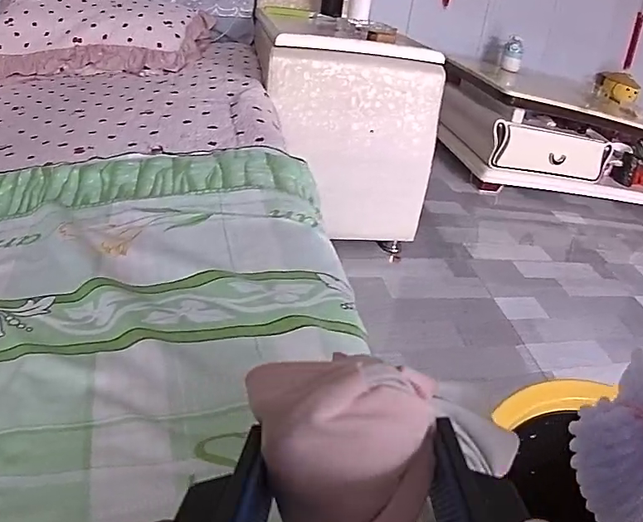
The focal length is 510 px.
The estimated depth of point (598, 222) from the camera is 2.022 m.
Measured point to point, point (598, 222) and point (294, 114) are 1.517 m apart.
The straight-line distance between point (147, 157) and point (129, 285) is 0.361 m.
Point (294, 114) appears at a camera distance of 1.234 m.
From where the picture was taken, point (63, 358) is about 0.401 m away.
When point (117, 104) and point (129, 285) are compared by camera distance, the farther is point (117, 104).
